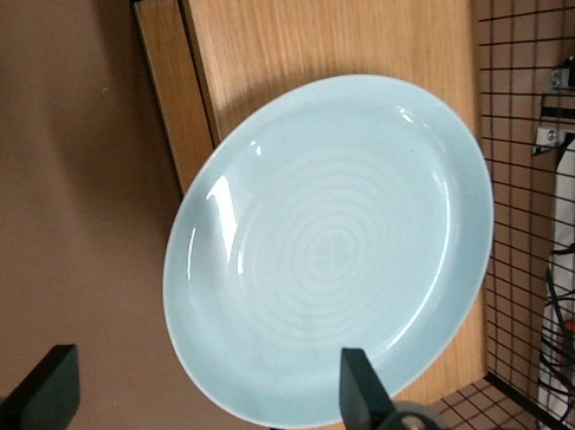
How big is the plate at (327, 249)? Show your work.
True span ~ 17.5 cm
Edge pixels: (215, 402), (440, 102)
Span in pixels = sqrt((440 - 215)**2 + (402 - 102)**2) = 375 px
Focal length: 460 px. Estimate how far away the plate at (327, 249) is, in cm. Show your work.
Distance from the camera = focal length * true span / span in pixels = 460 * 17.5 / 375 = 21.5 cm
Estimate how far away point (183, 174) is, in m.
0.37
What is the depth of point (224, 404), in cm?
21.7
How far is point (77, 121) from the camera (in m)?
0.34
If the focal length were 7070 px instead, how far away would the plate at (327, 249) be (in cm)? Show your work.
Distance from the camera = focal length * true span / span in pixels = 7070 * 17.5 / 375 = 329.9 cm
